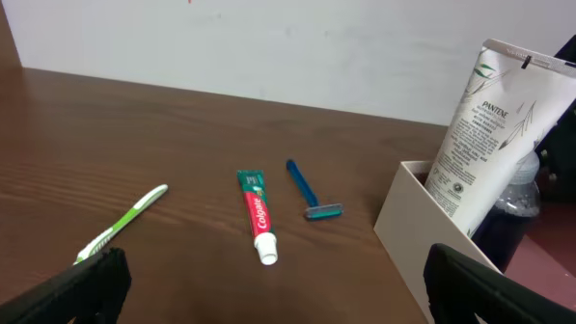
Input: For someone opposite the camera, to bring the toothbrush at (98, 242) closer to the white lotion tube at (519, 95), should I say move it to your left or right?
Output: left
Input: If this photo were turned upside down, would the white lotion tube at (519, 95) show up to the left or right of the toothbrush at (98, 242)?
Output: left
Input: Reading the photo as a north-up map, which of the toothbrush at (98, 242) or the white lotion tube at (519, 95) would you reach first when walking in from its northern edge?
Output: the white lotion tube
